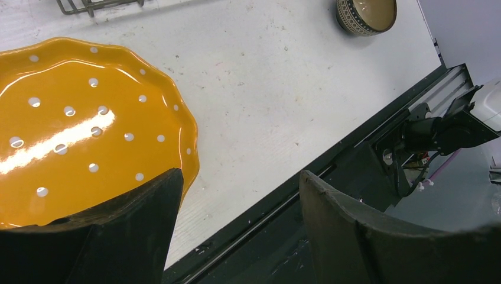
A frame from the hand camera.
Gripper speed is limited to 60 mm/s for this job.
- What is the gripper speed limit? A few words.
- 60 mm/s
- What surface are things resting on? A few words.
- A light grey tabletop
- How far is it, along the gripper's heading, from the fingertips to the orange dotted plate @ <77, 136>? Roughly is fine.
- 68mm
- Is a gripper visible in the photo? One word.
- Yes
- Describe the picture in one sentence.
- Dark gripper fingers reach over a light grey tabletop holding a yellow-orange dish with white dots, a small patterned bowl and part of a dark wire rack, with a dark rail and robotic equipment along the table's edge.
